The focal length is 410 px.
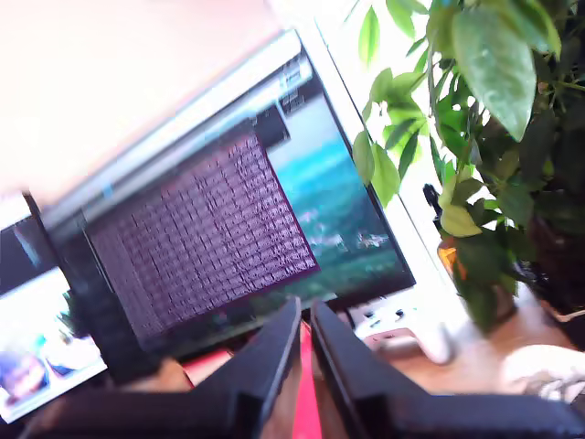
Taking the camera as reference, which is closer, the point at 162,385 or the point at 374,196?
the point at 374,196

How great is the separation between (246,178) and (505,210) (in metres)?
0.299

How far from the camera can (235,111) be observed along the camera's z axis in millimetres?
524

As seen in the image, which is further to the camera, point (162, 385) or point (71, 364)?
point (71, 364)

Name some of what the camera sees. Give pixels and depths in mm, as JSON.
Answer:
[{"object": "white shoe", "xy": [548, 376], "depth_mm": 268}, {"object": "white controller", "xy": [402, 325], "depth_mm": 545}]

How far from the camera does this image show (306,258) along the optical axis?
515mm

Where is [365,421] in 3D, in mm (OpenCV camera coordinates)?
(11, 32, 66)

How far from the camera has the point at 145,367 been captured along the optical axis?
2.221 feet

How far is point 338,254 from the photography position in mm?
497

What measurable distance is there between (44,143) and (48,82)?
105mm

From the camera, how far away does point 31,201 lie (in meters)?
0.773

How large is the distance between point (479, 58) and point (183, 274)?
464 mm

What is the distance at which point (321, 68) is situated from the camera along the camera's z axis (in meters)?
0.469

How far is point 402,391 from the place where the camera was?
0.076 m

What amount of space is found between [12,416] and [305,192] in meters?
0.748

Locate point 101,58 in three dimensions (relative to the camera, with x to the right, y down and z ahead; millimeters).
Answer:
(-313, -256, 665)

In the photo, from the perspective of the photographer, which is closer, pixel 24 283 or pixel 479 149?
pixel 479 149

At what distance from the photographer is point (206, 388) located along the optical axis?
0.076m
